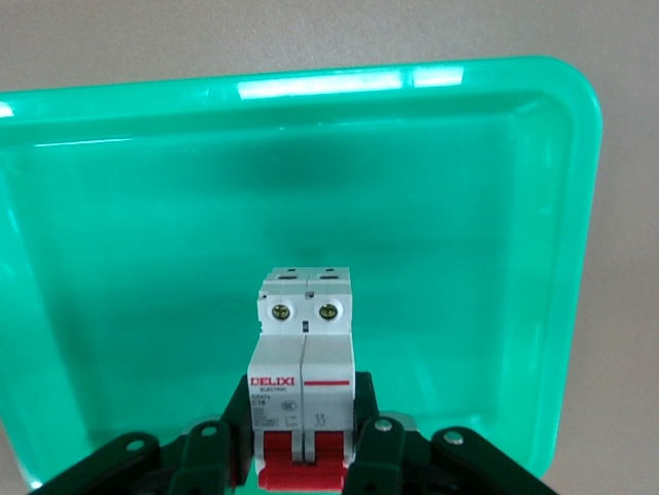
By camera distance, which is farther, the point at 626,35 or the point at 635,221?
the point at 635,221

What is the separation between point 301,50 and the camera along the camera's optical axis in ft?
0.659

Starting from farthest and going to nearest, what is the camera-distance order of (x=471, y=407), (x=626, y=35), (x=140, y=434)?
(x=471, y=407) > (x=626, y=35) > (x=140, y=434)

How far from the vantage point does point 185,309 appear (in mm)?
245

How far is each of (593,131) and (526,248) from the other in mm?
72

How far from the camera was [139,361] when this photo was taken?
0.256 meters

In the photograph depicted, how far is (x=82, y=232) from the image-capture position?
8.97 inches

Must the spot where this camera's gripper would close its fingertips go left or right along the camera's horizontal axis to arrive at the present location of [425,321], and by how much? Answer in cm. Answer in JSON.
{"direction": "right", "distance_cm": 7.0}

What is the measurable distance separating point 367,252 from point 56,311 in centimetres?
19.4

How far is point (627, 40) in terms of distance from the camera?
0.663ft

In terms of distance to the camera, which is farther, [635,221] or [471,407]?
[471,407]

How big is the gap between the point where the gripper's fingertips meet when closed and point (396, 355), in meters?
0.108

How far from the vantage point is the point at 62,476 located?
96mm

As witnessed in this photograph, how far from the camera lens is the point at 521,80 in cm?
18.4

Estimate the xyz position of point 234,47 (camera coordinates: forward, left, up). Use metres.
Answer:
(0.200, 0.049, 0.102)

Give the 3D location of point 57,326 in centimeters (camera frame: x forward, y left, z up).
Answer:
(24.6, 17.1, -4.8)

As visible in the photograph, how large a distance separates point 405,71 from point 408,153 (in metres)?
0.049

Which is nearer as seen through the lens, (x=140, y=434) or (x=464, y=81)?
(x=140, y=434)

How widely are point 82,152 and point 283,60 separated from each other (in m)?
0.119

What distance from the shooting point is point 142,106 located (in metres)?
0.184

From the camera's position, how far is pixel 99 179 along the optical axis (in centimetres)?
21.9

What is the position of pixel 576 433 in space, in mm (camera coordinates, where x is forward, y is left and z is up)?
(282, -175, -132)

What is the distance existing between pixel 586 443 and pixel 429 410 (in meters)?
0.121

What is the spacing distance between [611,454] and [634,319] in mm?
110

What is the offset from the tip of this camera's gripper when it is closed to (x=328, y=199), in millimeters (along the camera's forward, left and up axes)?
(61, -9, 88)

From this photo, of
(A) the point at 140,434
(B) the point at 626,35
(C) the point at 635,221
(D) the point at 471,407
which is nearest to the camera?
(A) the point at 140,434

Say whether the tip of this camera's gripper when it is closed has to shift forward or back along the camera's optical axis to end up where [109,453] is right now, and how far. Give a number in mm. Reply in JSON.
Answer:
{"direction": "back", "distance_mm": 60}
